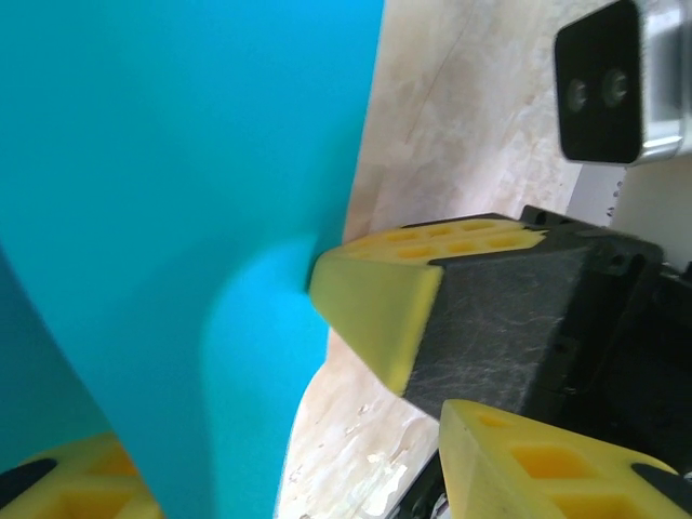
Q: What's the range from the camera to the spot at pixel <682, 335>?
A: 3.7 inches
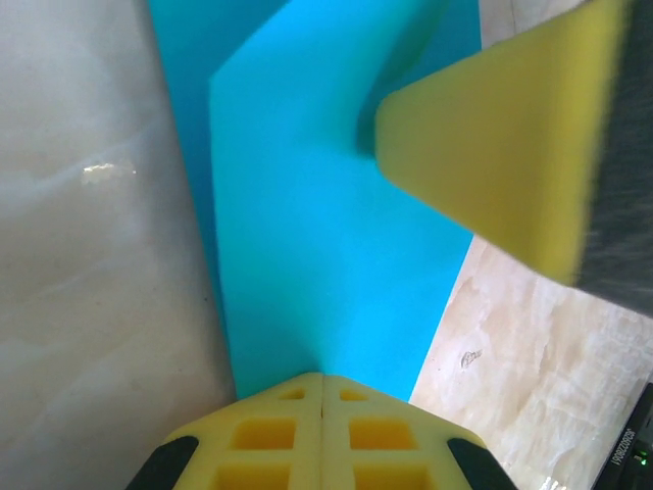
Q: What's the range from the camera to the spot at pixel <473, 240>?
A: 5.2 inches
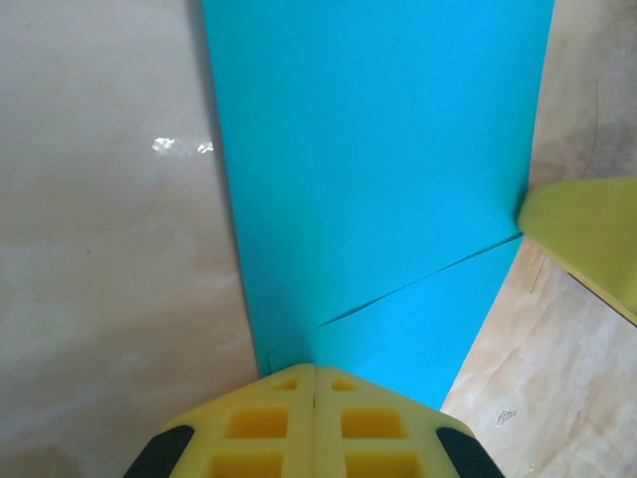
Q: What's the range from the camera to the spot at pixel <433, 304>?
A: 4.4 inches
